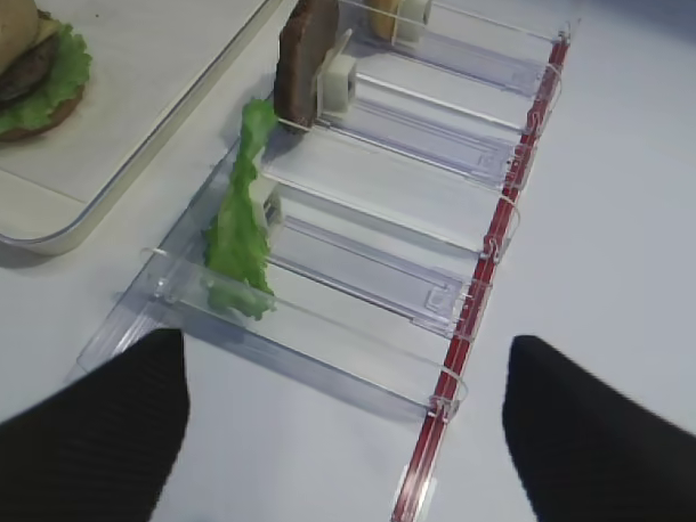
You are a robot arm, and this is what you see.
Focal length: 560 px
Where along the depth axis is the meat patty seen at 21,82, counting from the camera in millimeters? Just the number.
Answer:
352
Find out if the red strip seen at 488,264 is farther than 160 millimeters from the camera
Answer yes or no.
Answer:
yes
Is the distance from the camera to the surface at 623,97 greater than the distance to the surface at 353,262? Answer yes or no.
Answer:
yes
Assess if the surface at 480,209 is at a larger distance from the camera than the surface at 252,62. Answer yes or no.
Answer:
no
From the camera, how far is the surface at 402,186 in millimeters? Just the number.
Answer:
374
